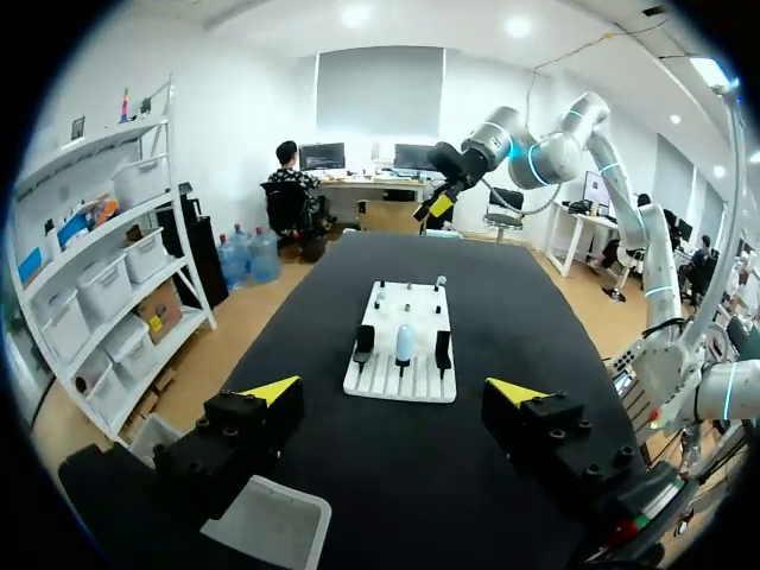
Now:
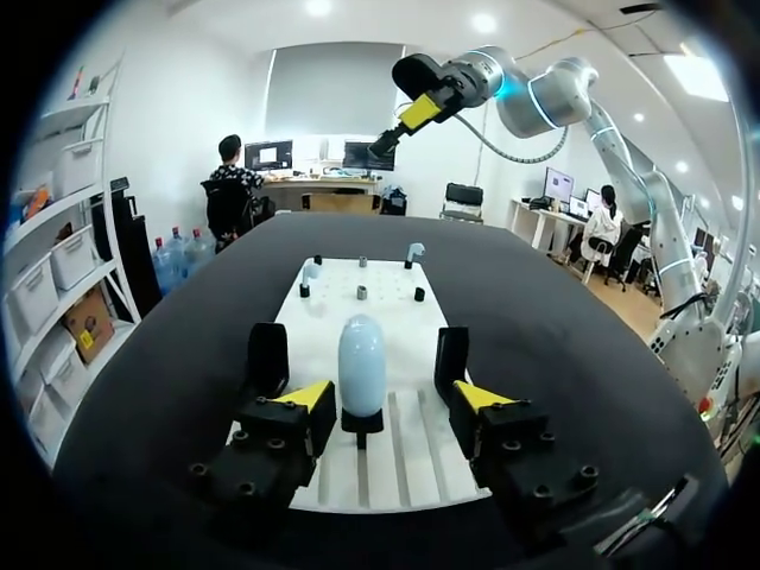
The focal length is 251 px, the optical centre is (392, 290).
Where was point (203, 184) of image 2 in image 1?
[263, 186]
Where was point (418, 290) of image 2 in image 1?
[437, 307]
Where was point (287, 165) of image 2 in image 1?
[341, 165]
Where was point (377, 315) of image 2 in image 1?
[414, 321]
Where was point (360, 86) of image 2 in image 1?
[405, 89]
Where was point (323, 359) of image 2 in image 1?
[388, 340]
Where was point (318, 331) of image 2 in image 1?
[385, 328]
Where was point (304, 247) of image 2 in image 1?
[370, 270]
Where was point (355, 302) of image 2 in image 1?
[404, 313]
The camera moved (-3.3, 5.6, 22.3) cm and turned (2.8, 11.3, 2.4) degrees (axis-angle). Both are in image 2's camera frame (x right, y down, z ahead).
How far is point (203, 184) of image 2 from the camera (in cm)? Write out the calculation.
Same point in image 1: (263, 186)
Lens distortion: too large to triangulate
Estimated depth ≈ 148.0 cm
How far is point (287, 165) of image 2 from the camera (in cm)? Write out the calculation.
Same point in image 1: (341, 165)
Lens distortion: too large to triangulate
Estimated depth ≈ 227.0 cm
